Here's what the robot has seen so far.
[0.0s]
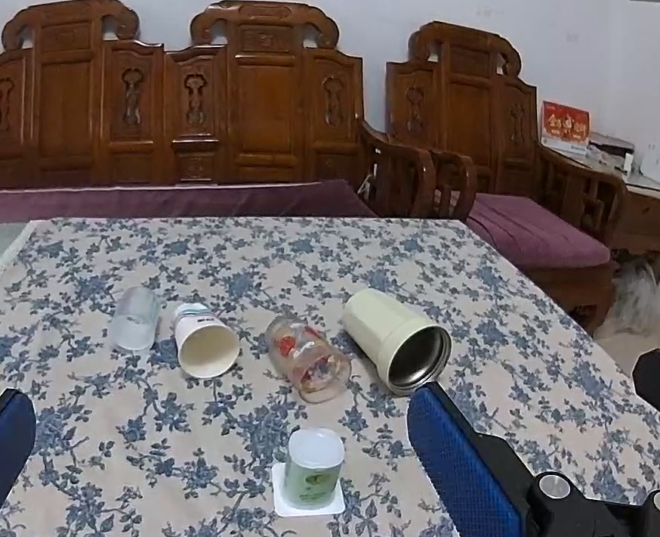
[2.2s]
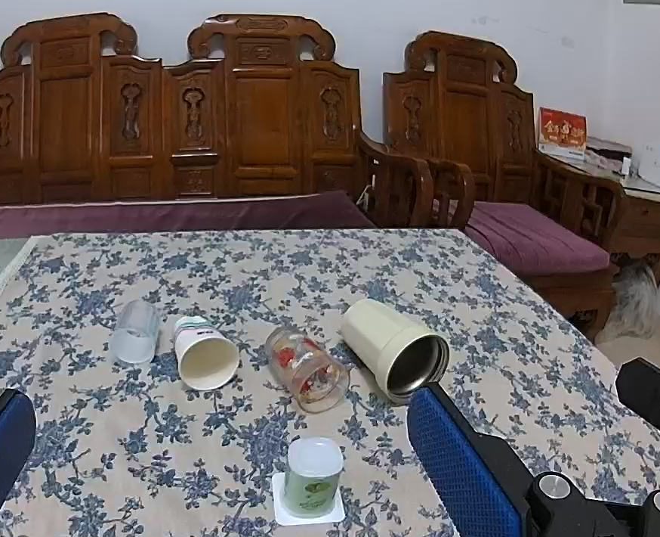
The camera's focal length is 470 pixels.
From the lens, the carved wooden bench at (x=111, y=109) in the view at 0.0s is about 1400 millimeters away.
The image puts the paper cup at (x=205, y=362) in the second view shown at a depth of 512 millimeters.
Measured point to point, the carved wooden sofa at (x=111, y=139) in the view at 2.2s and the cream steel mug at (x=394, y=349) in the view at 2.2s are 1345 millimeters apart.
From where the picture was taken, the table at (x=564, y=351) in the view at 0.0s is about 652 millimeters away.
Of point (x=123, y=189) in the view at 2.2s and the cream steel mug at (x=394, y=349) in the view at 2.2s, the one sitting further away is point (x=123, y=189) in the view at 2.2s.
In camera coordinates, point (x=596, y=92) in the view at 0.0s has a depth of 1846 millimeters.
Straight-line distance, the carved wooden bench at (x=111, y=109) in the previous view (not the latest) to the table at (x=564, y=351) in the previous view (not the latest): 1497 millimeters.
